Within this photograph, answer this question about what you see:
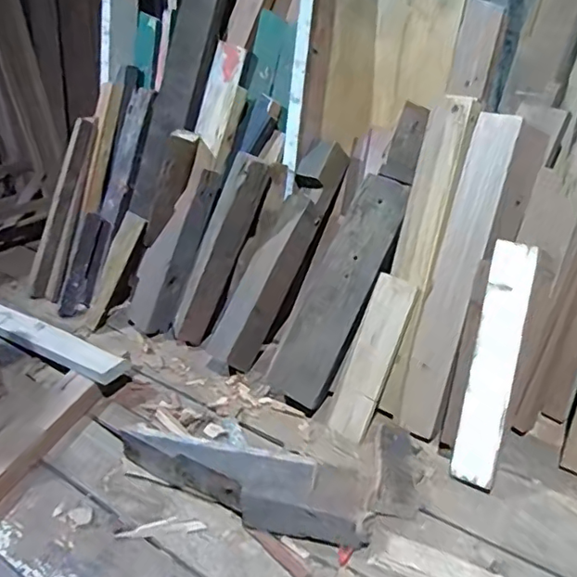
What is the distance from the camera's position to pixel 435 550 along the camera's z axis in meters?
1.00

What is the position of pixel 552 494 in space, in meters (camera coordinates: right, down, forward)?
(0.524, 0.406, 1.123)

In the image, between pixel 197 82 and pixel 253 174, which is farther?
pixel 197 82

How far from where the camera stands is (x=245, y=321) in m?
1.48

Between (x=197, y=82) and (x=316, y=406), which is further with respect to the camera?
(x=197, y=82)

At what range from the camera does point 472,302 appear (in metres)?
1.19

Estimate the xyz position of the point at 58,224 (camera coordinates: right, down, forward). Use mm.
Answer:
(-799, -224, 1819)

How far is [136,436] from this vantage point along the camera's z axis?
3.831 feet

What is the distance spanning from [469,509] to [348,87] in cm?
109.3

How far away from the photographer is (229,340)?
1506 millimetres

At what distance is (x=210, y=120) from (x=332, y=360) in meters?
0.83

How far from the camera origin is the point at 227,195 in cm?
149.2

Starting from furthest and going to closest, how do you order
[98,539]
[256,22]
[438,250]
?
[256,22] → [438,250] → [98,539]

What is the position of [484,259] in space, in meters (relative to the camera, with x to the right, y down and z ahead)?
(0.423, -0.067, 1.165)

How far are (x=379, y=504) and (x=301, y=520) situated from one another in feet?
0.59

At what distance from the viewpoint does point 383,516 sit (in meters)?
1.08

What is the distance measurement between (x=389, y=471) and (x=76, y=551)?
628mm

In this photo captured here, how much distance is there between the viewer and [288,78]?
1.51 m

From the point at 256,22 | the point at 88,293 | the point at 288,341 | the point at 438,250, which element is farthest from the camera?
the point at 88,293

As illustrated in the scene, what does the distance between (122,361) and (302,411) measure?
0.49 m

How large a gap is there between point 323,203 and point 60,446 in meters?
0.92

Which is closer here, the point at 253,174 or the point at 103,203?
the point at 253,174

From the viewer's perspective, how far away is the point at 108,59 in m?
1.84
